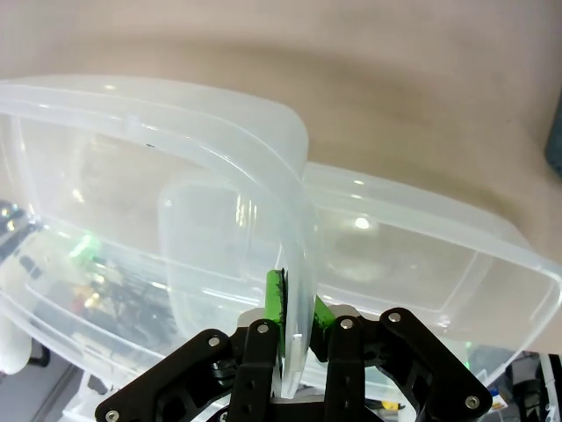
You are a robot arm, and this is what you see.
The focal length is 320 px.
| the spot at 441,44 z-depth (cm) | 19.3 |
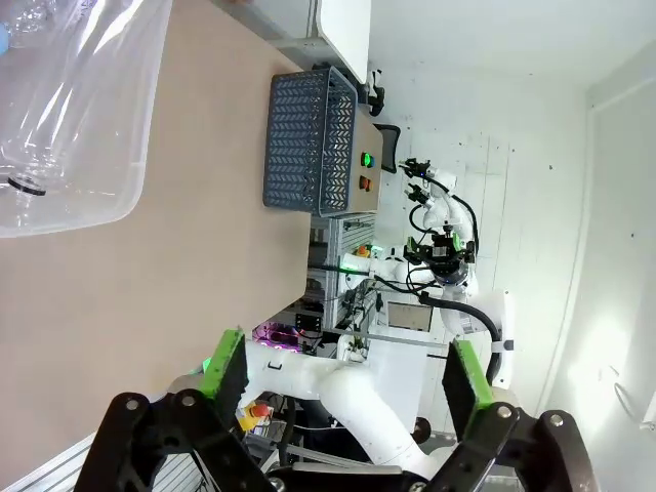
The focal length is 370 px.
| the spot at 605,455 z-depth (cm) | 190.9 |
